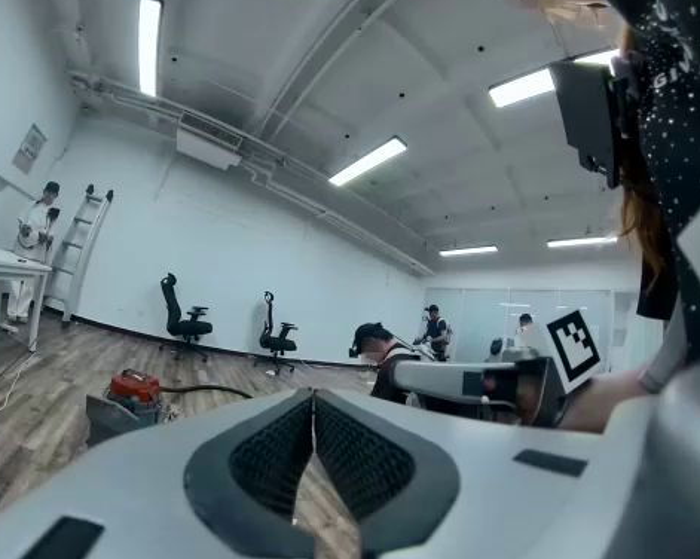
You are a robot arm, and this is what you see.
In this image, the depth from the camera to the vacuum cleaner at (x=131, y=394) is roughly 71.1 cm.
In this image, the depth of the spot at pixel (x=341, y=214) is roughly 415.6 cm.
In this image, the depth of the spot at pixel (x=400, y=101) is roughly 252.4 cm.
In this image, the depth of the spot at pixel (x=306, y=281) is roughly 434.3 cm.
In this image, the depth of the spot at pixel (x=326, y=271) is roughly 464.0 cm.
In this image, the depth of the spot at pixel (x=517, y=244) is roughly 490.1 cm.
